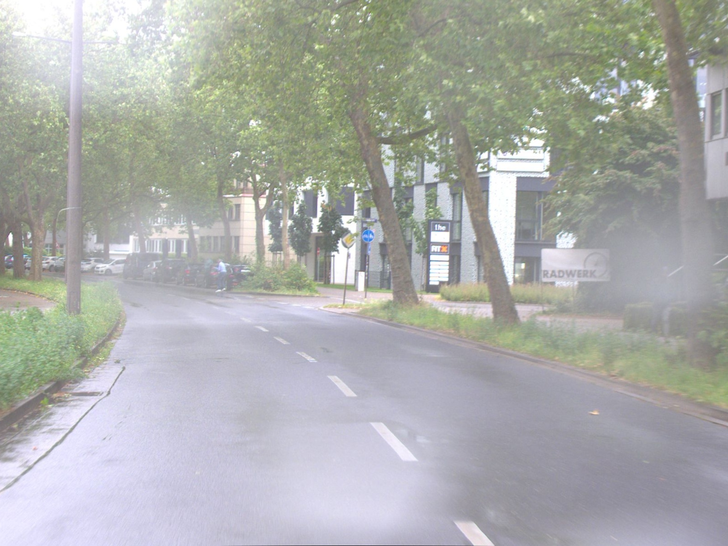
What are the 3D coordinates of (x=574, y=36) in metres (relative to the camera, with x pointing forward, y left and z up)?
(30.92, -4.17, 4.65)

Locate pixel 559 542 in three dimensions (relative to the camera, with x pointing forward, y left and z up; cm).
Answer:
(901, -113, -154)

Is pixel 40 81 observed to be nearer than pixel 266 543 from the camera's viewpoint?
No

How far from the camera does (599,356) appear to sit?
78.3 feet

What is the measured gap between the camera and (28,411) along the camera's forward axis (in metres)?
15.2

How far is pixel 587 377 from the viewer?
22.4 metres

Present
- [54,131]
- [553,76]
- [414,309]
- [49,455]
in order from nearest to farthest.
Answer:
[49,455], [553,76], [414,309], [54,131]

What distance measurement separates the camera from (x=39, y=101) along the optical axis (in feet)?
232

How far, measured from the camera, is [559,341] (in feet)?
86.0

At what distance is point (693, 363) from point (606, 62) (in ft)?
40.0

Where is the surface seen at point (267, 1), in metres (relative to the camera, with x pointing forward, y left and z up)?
(29.28, 1.81, 5.07)

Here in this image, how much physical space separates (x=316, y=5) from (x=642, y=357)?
558 inches

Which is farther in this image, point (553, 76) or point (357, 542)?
point (553, 76)

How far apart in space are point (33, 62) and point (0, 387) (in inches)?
2517

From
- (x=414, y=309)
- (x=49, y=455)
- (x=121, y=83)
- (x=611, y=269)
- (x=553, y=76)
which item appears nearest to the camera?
(x=49, y=455)

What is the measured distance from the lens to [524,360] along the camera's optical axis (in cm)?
2551

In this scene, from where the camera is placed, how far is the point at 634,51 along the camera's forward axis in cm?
3015

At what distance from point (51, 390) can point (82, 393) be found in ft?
5.95

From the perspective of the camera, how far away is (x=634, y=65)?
29800 millimetres

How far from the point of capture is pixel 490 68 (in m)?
30.4

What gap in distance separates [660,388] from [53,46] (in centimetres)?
5630

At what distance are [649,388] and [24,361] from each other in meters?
8.34

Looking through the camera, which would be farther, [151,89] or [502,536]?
[151,89]
